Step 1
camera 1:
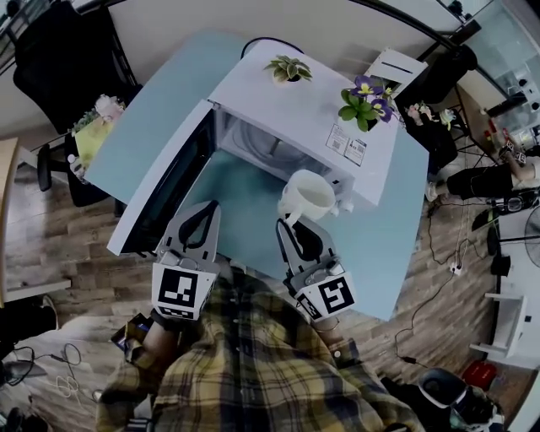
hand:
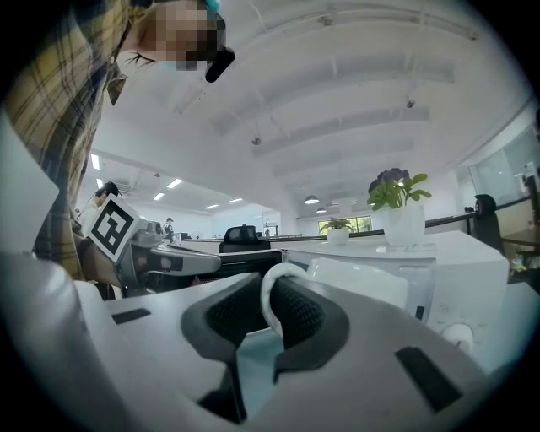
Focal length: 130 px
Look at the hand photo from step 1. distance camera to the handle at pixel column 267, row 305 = 0.3 ft.
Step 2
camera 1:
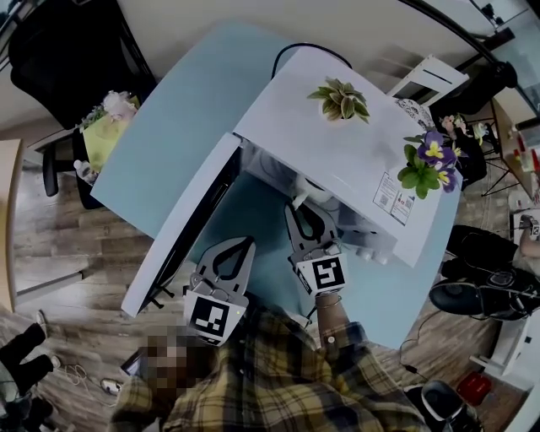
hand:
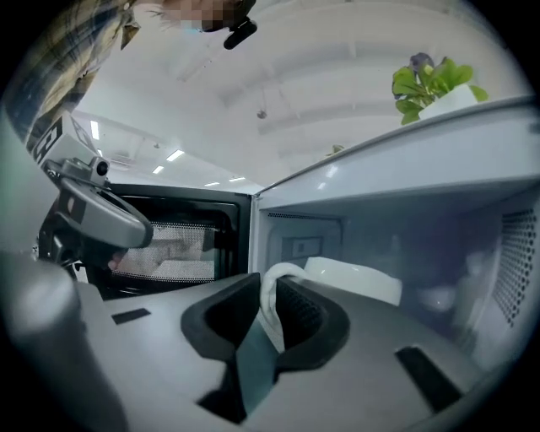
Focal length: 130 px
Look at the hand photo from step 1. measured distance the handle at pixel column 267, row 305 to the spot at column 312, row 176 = 16.5 ft.
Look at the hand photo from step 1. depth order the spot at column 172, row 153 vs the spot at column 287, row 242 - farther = The spot at column 172, row 153.
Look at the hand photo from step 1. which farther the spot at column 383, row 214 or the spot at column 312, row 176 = The spot at column 312, row 176.
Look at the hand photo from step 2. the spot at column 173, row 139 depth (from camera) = 5.9 ft.
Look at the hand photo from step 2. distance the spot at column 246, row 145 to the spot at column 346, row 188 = 12.5 ft.
